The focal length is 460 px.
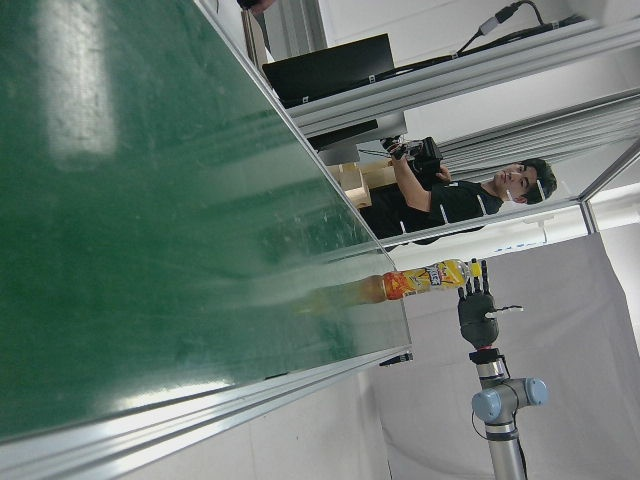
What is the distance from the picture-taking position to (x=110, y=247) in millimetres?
159

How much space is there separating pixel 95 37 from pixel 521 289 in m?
1.742

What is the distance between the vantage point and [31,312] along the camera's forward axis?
0.126 meters

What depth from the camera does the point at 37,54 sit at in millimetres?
149

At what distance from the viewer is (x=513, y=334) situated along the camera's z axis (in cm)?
166.6

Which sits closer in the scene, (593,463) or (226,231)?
(226,231)

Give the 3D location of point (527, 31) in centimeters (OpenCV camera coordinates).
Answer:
(31.0, -31.4, 69.3)

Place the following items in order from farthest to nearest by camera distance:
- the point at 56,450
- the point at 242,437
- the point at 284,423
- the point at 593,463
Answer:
the point at 593,463
the point at 284,423
the point at 242,437
the point at 56,450

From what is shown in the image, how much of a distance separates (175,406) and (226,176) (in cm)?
14.2

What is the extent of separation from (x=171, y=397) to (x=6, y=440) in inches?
2.65

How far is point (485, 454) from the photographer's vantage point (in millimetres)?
1611

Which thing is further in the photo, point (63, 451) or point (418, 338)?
point (418, 338)

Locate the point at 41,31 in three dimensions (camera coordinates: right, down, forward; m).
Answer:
(-0.094, -0.070, 0.153)

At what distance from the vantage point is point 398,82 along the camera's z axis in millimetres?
716

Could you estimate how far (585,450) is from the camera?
1532 millimetres

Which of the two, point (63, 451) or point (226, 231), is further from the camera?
point (226, 231)

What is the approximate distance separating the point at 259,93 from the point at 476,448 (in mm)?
1614

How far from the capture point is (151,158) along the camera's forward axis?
198mm

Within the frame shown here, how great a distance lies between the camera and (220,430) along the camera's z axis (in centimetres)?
20.8

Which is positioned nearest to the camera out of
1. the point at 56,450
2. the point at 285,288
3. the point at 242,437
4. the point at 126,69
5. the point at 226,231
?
the point at 56,450

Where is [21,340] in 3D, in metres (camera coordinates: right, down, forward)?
(-0.080, 0.027, 0.122)

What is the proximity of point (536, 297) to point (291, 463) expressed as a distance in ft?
3.952
